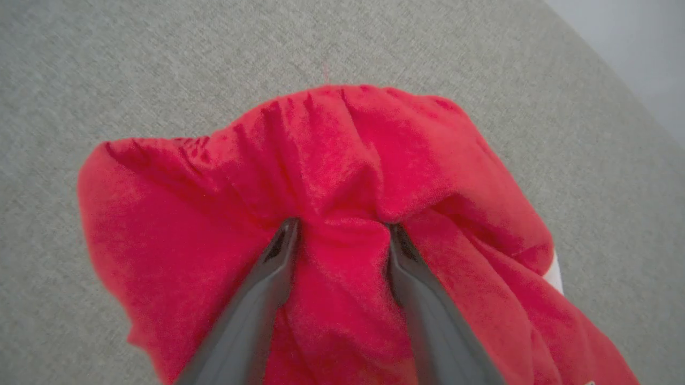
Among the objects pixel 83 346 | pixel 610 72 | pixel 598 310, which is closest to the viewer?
pixel 83 346

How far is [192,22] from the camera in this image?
0.121m

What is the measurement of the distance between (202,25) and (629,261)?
0.948ft

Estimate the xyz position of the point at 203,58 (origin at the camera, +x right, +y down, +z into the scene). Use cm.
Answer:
(-6.3, -6.2, 11.9)

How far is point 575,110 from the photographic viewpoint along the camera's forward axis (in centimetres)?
17.5

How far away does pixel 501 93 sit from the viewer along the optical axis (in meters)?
0.159

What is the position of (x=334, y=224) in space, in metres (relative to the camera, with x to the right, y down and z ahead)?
(-0.002, 0.012, 0.102)

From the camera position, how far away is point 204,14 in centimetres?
12.3

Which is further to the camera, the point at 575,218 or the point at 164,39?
the point at 575,218

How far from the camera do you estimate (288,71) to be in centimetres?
12.7

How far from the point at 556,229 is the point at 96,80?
24.7 cm

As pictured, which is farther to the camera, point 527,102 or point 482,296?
point 527,102

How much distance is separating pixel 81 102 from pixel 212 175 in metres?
0.068

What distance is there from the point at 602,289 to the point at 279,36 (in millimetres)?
238

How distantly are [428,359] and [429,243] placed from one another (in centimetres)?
5.0

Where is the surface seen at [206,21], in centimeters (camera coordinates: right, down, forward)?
(-6.3, -8.1, 12.2)

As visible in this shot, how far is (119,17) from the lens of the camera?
0.114 metres

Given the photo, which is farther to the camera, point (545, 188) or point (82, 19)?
point (545, 188)

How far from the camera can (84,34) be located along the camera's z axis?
0.110 meters

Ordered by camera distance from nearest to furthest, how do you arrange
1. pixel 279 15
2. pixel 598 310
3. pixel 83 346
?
pixel 83 346, pixel 279 15, pixel 598 310

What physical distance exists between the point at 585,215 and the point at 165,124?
0.239 metres

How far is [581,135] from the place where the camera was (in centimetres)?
17.2

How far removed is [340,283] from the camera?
3.88 inches
